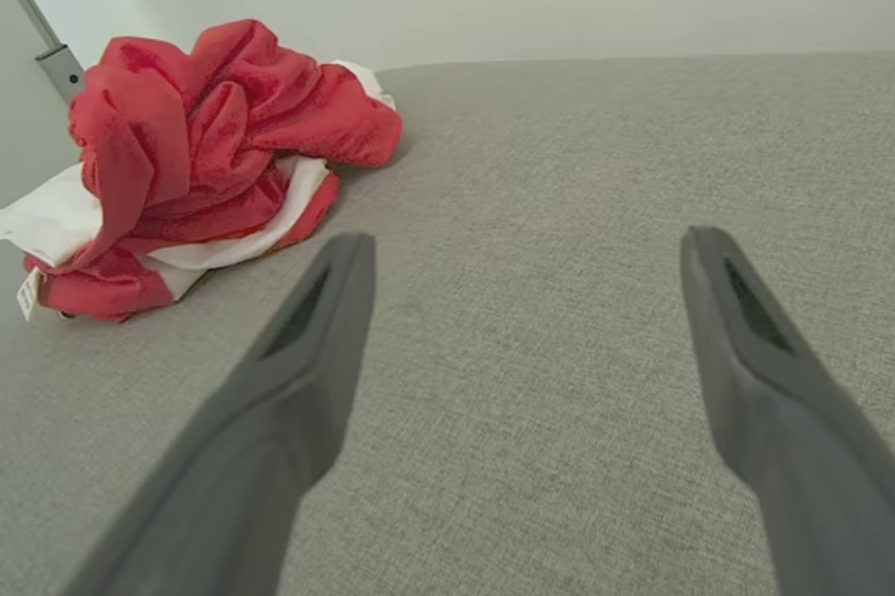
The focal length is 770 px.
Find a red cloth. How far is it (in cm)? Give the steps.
Position in the image: (182, 121)
Edges: (111, 41), (237, 235)
Apparent size = sqrt((237 - 111)**2 + (235 - 41)**2) = 231 px
Actual size ~ 10.9 cm
Distance = focal length * actual size / apparent size = 770 * 10.9 / 231 = 36.3 cm
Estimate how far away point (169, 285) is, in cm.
36.9
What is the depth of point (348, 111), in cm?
41.4
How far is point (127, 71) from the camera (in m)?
0.348
